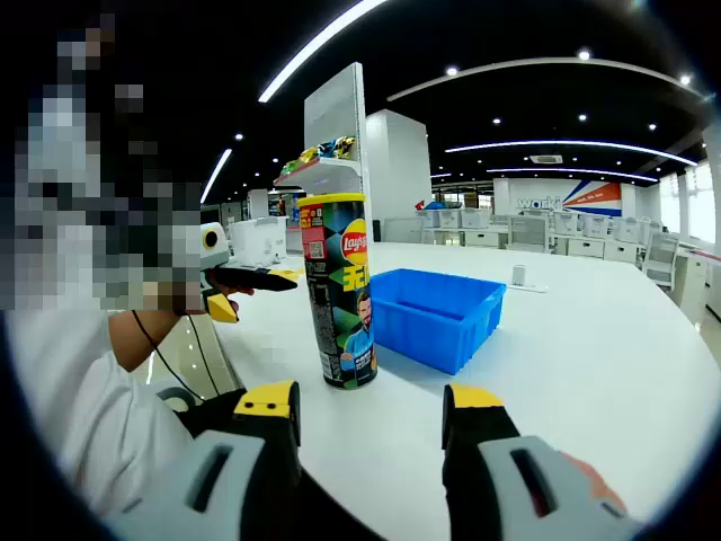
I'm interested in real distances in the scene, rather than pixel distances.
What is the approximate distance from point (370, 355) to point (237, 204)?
663.1cm

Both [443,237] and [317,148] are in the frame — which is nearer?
[317,148]

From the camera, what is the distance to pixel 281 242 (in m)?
1.223

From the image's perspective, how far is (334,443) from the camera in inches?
6.65

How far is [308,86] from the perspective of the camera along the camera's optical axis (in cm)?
236.6

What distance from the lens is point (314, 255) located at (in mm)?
215

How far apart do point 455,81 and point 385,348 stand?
12.036 ft

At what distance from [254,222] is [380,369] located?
107.3cm

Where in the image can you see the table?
[608,361]

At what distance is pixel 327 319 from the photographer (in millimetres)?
228

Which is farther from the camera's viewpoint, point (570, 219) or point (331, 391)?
point (570, 219)

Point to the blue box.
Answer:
(439, 316)

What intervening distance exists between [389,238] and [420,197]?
1.000 meters

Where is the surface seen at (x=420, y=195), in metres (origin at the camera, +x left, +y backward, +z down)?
(-0.730, -3.441, -1.148)

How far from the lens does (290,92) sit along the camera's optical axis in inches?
96.34

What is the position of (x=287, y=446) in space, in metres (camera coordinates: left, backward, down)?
(0.029, -0.060, 0.060)

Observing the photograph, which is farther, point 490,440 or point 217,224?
point 217,224

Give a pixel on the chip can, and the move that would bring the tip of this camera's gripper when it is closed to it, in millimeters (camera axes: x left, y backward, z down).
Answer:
(341, 287), offset (40, -92, -39)

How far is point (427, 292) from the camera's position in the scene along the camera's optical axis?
442mm

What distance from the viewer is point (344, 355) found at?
235 mm

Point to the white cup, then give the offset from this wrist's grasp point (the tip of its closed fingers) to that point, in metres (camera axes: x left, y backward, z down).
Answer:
(519,274), offset (-0.364, -0.396, -0.046)
